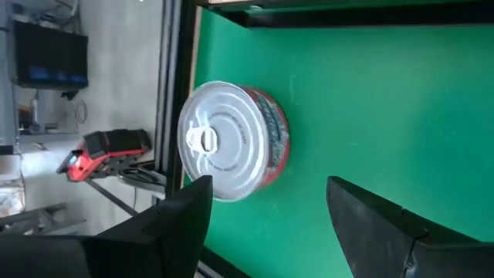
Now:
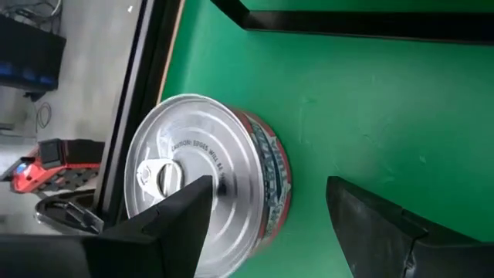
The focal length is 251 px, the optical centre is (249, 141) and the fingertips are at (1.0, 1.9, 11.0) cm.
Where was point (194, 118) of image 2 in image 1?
[222, 97]
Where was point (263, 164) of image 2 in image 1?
[267, 120]
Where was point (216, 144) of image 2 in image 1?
[236, 113]
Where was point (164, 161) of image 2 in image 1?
[203, 127]
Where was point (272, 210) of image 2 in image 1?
[275, 149]
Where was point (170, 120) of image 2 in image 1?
[207, 100]
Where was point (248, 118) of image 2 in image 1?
[255, 93]
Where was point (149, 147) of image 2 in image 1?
[191, 119]
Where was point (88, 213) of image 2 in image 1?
[153, 173]
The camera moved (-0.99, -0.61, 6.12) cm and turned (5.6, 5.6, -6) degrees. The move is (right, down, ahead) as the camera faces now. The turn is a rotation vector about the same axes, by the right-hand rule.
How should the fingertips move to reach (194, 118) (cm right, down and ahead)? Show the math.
In image 1: (222, 97)
Lens distortion: small
Corrected for the turn = (222, 97) rotated by (-5.6, -5.6, 6) degrees = (201, 118)
Disparity in x = 201 - 194 = 7 px, too small to triangulate
Depth ≈ 11.6 cm
Right of the camera = (x - centre x) * depth / focal length = (194 - 249) * 11.6 / 251 = -2.5 cm
Down from the camera = (y - centre y) * depth / focal length = (118 - 141) * 11.6 / 251 = -1.1 cm
Offset = (right, down, depth) - fingertips = (-2.5, -1.1, 11.6) - (1.0, 1.9, 11.0) = (-3.5, -3.0, 0.6) cm
Between the fingers? no
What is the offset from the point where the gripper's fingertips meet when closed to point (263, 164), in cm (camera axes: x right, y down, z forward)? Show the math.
In image 1: (267, 120)
Lens distortion: small
Corrected for the turn = (267, 120) rotated by (-5.6, -5.6, 6) degrees = (243, 145)
Disparity in x = 243 - 263 = -20 px
Pixels from centre = 243 - 249 = -6 px
Depth = (focal length * move right - pixels from centre * move ahead) / disparity = (251 * (-0.99) - (-6) * 6.12) / (-20) = (-248.49 - (-36.72)) / (-20) = -211.77 / (-20) = 10.6 cm
Right of the camera = (x - centre x) * depth / focal length = (263 - 249) * 10.6 / 251 = 0.6 cm
Down from the camera = (y - centre y) * depth / focal length = (164 - 141) * 10.6 / 251 = 1.0 cm
Offset = (right, down, depth) - fingertips = (0.6, 1.0, 10.6) - (1.0, 1.9, 11.0) = (-0.4, -0.9, -0.4) cm
Between the fingers? yes
